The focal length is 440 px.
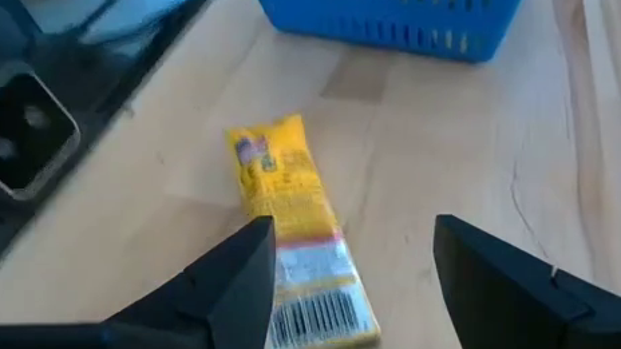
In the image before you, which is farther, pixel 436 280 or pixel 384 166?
pixel 384 166

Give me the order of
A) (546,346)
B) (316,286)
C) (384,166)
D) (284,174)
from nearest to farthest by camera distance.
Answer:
(546,346), (316,286), (284,174), (384,166)

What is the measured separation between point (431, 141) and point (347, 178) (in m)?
0.042

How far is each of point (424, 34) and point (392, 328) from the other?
0.137 meters

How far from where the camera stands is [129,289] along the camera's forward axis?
0.550 ft

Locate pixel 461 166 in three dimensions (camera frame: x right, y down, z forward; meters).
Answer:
(0.063, -0.003, 0.180)

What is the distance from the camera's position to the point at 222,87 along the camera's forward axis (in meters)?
0.237

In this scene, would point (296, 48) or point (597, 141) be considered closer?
point (597, 141)

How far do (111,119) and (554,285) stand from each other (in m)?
0.223

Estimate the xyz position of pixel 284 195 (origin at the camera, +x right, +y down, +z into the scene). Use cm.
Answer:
(-0.9, 0.7, 15.5)

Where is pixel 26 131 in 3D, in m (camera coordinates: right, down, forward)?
(-0.118, -0.018, 0.181)

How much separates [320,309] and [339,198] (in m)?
0.057

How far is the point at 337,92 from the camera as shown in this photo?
220mm

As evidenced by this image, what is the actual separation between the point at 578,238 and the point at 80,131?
21.8cm

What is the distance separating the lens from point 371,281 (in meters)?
0.155

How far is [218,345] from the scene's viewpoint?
6.3 cm

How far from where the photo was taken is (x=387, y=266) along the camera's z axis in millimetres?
158

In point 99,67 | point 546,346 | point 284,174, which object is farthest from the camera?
point 99,67

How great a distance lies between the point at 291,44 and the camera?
254 mm

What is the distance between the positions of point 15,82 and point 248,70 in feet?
0.363

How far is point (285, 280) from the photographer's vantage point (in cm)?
13.6

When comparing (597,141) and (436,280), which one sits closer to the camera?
(436,280)

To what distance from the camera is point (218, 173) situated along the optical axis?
0.199m
